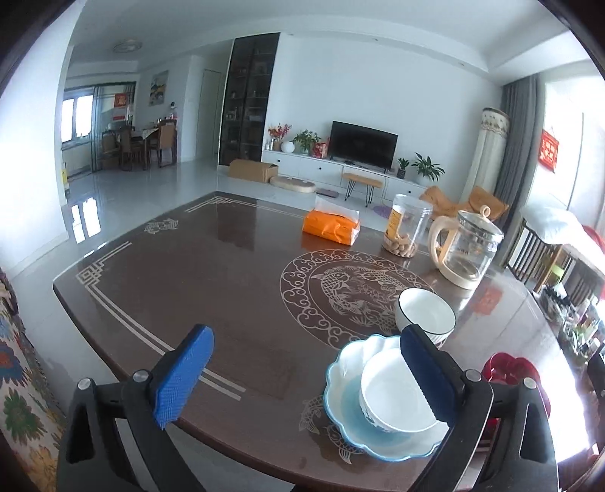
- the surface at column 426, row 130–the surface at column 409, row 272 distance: 2.76 metres
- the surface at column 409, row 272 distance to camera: 0.56 metres
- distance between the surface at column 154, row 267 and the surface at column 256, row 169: 2.70 metres
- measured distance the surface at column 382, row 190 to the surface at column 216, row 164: 2.91 metres
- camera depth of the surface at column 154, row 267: 0.42 metres
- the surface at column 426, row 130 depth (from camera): 2.34 metres
